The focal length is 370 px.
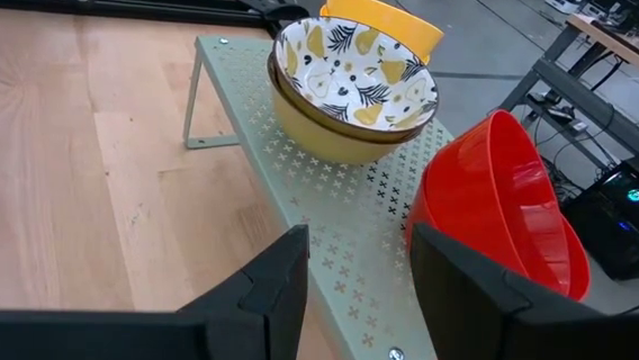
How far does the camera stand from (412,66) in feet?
0.88

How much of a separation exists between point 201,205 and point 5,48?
1.025 feet

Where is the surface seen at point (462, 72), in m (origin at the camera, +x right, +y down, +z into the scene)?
(1.216, -0.911, 3.059)

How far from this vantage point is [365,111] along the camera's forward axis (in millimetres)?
277

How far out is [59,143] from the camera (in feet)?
1.21

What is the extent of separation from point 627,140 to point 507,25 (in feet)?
9.95

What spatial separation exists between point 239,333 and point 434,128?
35.7 cm

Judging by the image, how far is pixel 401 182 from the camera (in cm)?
29.8

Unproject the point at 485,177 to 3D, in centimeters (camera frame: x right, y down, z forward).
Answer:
(8.5, -0.1, 18.6)

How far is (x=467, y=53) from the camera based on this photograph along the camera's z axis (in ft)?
11.15

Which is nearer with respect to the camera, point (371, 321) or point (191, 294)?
point (371, 321)

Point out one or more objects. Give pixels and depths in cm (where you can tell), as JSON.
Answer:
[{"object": "patterned bowl", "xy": [353, 65], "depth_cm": 27.9}, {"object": "tilted red bowl", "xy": [500, 208]}]

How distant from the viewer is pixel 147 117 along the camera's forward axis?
1.424 ft

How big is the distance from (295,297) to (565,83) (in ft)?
8.72

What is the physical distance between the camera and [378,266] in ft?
0.77

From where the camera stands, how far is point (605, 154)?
2214mm

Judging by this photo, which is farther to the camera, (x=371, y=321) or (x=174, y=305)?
(x=174, y=305)

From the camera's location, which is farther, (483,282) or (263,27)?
(263,27)
